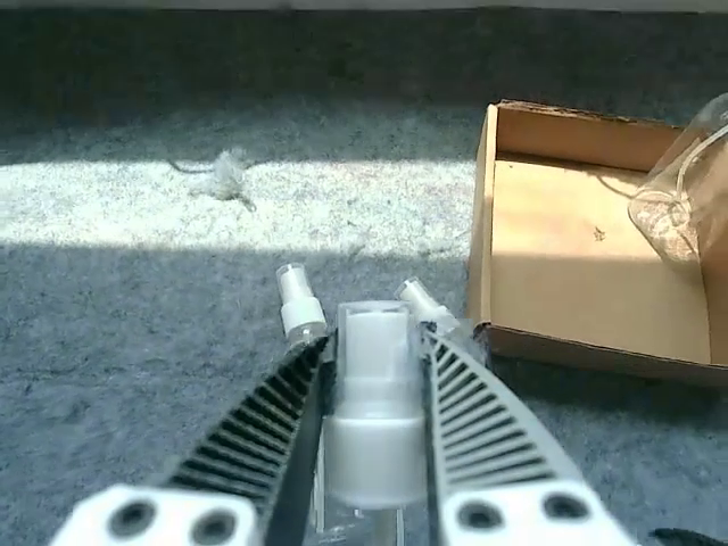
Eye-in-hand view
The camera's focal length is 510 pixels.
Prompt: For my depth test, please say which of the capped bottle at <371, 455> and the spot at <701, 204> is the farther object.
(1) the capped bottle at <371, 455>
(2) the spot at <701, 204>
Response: 2

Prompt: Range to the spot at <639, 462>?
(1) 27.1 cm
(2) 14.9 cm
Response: 1

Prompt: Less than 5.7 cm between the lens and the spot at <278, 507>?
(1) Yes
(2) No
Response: 2

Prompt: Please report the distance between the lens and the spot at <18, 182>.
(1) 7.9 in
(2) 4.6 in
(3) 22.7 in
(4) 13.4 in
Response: 4

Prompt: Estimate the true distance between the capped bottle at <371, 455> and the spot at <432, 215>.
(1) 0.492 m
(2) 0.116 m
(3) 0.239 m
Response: 3

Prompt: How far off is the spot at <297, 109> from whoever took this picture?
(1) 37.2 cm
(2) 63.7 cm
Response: 1

